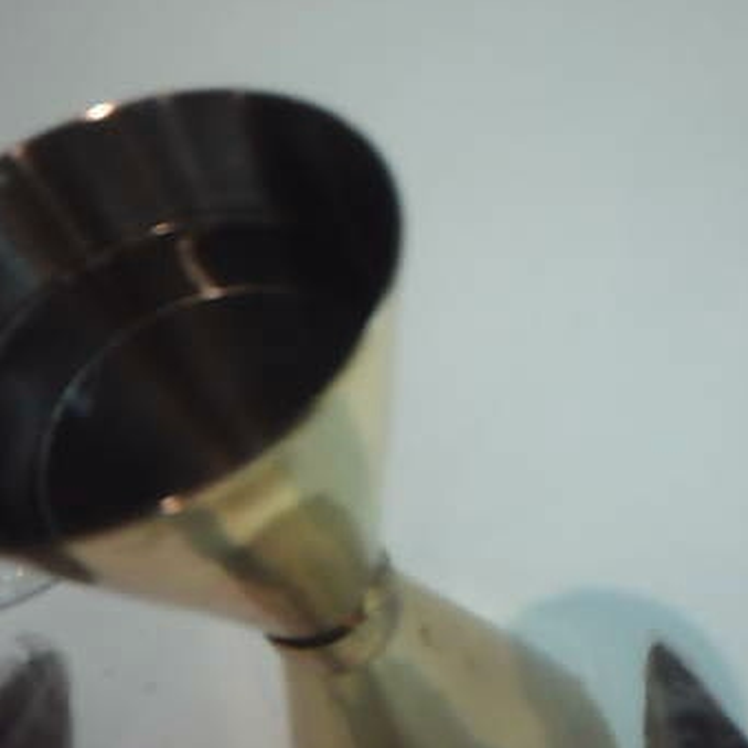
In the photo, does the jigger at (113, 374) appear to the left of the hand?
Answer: yes
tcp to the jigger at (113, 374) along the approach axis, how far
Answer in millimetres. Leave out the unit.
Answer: 9
